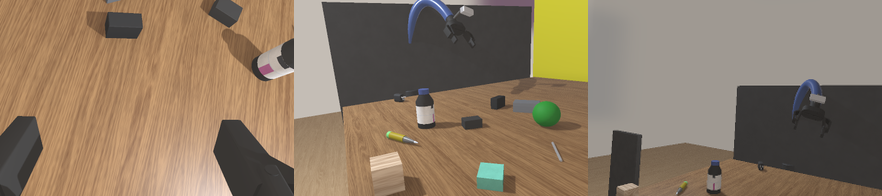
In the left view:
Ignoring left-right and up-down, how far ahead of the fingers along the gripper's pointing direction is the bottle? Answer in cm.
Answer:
roughly 27.0 cm
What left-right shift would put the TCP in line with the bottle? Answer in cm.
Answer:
25.0 cm right
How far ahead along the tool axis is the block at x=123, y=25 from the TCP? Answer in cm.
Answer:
roughly 26.7 cm
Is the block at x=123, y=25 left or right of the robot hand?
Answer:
left
